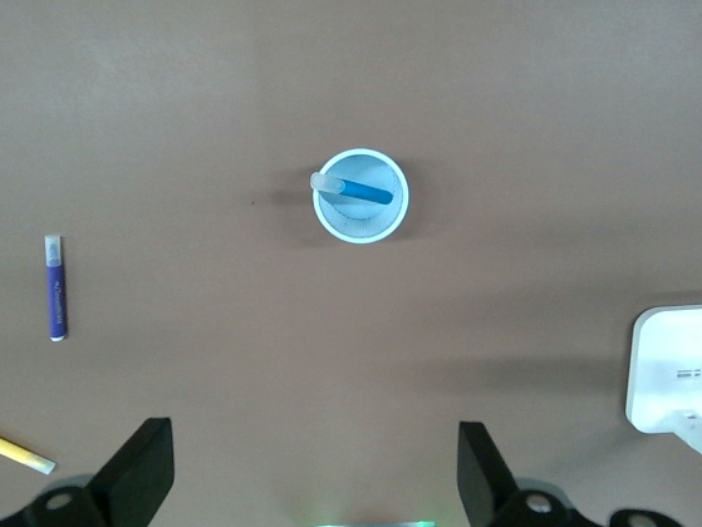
(1) please estimate depth for the blue marker at (364, 191)
Solution: 50 cm.
(2) What's the range from the camera to the surface at (298, 462)?
Solution: 65 cm.
(3) Let me check the distance from the surface at (182, 501) to the surface at (561, 336).
Solution: 55 cm.
(4) Is the distance from the camera to the surface at (403, 196) greater than the distance to the surface at (309, 431)? Return a boolean.
Solution: False
(5) Is the surface at (182, 501) more distant from the camera than 200 cm? Return a boolean.
Solution: False
